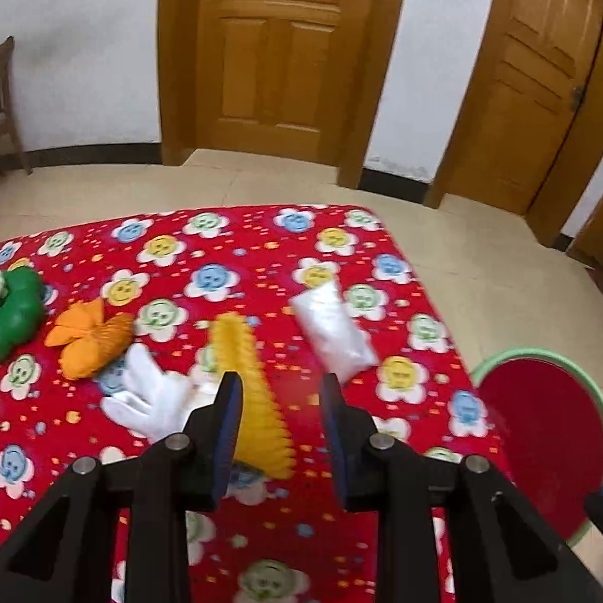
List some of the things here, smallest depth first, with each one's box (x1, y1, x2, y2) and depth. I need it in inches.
1. yellow corn toy: [210, 312, 295, 479], 5.6 in
2. white plush toy: [101, 343, 218, 442], 5.7 in
3. white plastic packet: [290, 280, 379, 384], 7.6 in

